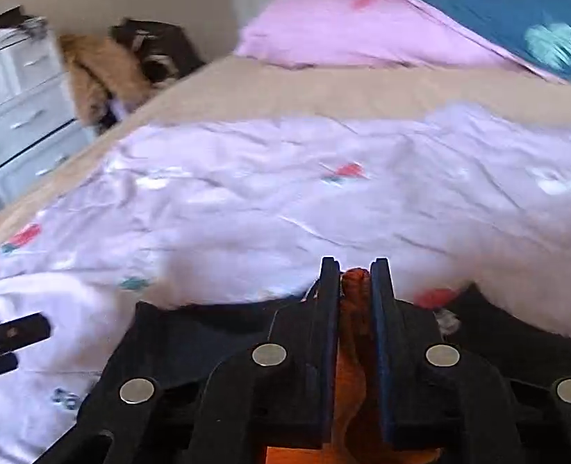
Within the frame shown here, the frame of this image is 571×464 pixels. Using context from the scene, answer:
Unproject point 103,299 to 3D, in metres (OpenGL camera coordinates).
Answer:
(-0.198, -0.078, -0.429)

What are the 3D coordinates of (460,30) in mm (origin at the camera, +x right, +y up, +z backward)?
(399, 463, -848)

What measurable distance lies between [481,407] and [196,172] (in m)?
0.60

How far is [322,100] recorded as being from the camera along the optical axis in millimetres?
858

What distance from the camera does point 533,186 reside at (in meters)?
0.42

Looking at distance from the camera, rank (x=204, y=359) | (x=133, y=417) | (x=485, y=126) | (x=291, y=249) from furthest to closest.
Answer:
(x=485, y=126)
(x=291, y=249)
(x=204, y=359)
(x=133, y=417)

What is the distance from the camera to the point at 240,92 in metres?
1.04

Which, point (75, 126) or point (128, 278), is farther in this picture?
point (75, 126)

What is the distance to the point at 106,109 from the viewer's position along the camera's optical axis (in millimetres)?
1609

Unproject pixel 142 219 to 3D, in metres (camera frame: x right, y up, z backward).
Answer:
(-0.197, 0.013, -0.565)

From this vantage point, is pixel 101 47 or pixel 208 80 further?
pixel 101 47

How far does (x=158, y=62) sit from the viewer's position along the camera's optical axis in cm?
201.5

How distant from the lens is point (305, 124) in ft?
2.13

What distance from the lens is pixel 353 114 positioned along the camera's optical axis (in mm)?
754

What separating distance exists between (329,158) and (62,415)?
46.2cm

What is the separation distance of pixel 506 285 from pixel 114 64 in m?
1.81

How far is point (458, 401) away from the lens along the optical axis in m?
0.07

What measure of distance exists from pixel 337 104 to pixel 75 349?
660 mm

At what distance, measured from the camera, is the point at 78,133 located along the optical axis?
1.59 m

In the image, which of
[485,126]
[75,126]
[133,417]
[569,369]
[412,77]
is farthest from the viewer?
[75,126]

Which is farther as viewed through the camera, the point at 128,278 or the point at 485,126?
the point at 485,126

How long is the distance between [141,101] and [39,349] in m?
1.51
